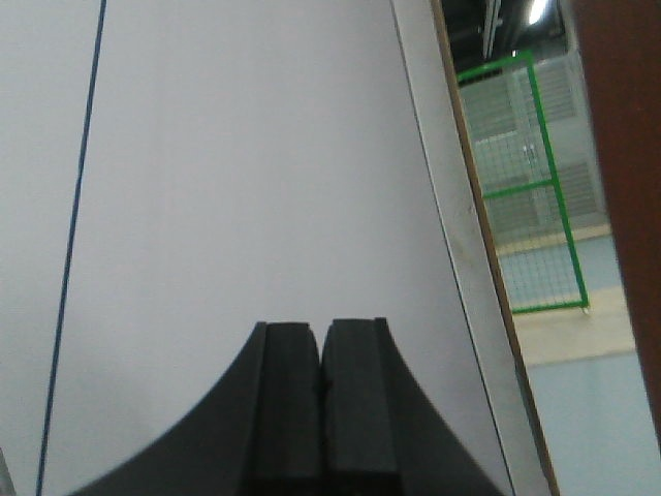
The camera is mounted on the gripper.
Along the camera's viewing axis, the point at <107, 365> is 62.8 centimeters out.
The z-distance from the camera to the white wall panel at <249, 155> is 56.6 centimeters.
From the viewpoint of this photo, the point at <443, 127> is 50.3 centimeters away.
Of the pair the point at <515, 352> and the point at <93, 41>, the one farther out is the point at <93, 41>.
